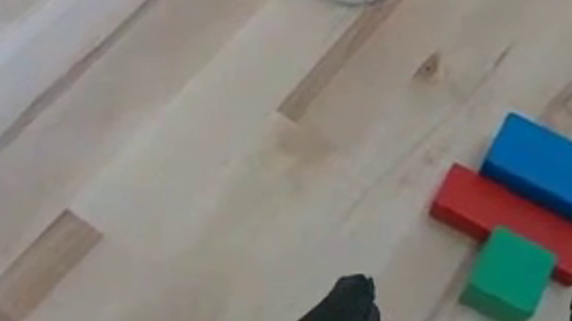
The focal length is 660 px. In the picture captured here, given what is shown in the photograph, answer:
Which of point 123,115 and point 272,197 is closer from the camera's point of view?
point 272,197

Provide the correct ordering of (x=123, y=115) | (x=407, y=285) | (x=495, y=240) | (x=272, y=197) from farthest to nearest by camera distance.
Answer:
(x=123, y=115)
(x=272, y=197)
(x=407, y=285)
(x=495, y=240)

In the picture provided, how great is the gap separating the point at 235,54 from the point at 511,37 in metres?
0.146

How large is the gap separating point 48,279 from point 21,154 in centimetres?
6.3

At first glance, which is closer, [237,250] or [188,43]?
[237,250]

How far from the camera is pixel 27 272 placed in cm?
31.0

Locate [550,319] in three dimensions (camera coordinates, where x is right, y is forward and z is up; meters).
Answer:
(0.119, 0.280, -0.072)

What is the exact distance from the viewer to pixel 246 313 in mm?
294

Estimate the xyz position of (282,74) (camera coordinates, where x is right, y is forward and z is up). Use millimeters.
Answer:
(0, 343, 43)

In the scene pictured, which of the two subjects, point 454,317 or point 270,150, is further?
point 270,150

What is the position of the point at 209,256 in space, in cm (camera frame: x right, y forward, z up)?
(-3.3, 30.6, -4.3)

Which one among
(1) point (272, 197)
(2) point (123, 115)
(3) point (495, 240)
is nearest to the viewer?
(3) point (495, 240)

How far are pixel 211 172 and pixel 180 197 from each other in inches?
0.70

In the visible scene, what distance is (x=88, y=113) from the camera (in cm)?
34.1

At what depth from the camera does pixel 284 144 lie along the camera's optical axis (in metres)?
0.327

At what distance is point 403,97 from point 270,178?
0.259ft

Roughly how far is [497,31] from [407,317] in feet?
0.535

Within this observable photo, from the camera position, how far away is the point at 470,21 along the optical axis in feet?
1.147

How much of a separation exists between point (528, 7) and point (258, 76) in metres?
0.152

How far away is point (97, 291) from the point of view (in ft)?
0.997

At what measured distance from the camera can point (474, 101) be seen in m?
0.329

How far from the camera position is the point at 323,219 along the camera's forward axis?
0.309m

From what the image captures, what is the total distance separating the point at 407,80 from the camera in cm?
33.7
